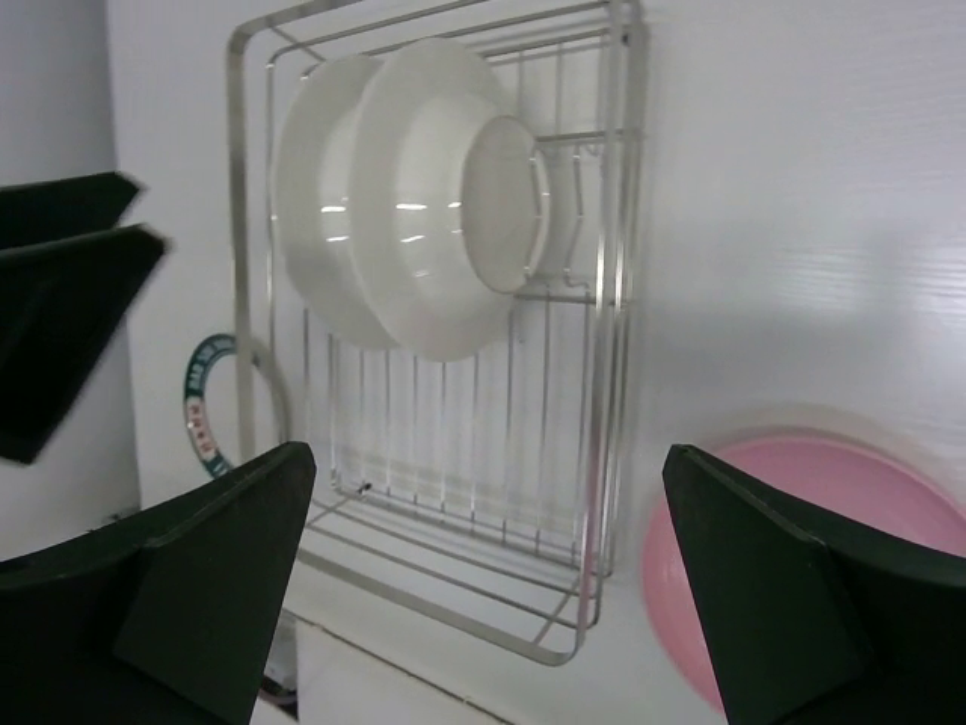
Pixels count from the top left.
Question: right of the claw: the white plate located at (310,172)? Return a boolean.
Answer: false

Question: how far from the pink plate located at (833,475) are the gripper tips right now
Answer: approximately 28.5 centimetres

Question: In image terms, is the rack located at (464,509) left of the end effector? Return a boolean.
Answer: true

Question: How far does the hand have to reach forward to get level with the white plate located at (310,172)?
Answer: approximately 20.8 centimetres

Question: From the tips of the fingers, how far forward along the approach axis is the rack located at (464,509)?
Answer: approximately 16.0 centimetres

